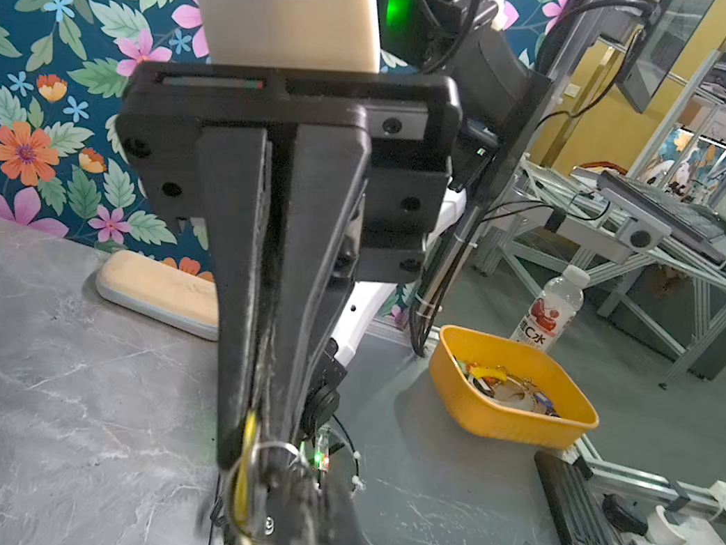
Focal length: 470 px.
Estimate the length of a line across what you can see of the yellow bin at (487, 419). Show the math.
Physical size ≈ 25.9 cm
Opposite edges: (430, 369), (598, 417)
Size in the image = √((598 − 430)² + (417 − 369)²) = 175 px
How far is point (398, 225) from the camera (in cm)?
17.1
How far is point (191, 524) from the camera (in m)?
0.404
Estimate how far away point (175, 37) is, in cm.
62.0
